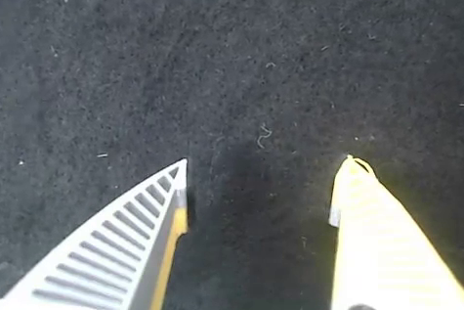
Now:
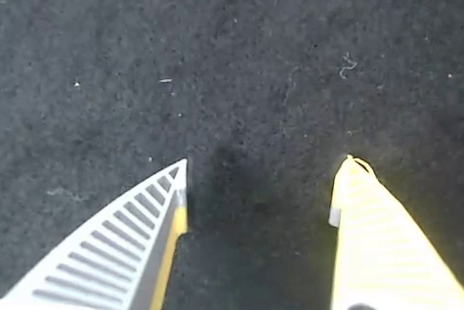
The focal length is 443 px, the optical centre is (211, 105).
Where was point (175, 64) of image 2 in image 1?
[110, 139]
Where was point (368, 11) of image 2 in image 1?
[280, 84]
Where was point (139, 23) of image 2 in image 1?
[77, 104]
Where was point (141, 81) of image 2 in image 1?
[79, 157]
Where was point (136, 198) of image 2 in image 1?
on the gripper
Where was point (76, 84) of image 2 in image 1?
[20, 162]
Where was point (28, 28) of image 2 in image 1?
out of view
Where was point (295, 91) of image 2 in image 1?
[220, 159]
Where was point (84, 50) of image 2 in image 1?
[27, 130]
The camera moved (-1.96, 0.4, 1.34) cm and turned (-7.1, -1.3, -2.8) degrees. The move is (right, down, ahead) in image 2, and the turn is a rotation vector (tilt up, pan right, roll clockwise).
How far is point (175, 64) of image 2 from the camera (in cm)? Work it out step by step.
In image 1: (110, 139)
Lens distortion: small
Without the rotation = (110, 139) rotated by (7.1, 1.3, 2.8) degrees = (120, 79)
Shift in x = 120 − 175 = -55 px
Pixels from centre = 120 − 211 = -91 px
Depth = (focal length × move right − pixels from centre × move ahead) ÷ shift = (443 × (-1.96) − (-91) × 1.34) ÷ (-55) = (-868.28 − (-121.94)) ÷ (-55) = -746.34 ÷ (-55) = 13.6 cm
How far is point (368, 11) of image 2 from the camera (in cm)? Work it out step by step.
In image 1: (280, 84)
Lens distortion: small
Without the rotation = (280, 84) rotated by (7.1, 1.3, 2.8) degrees = (294, 32)
Shift in x = 294 − 368 = -74 px
Pixels from centre = 294 − 211 = 83 px
Depth = (focal length × move right − pixels from centre × move ahead) ÷ shift = (443 × (-1.96) − 83 × 1.34) ÷ (-74) = (-868.28 − 111.22) ÷ (-74) = -979.5 ÷ (-74) = 13.2 cm
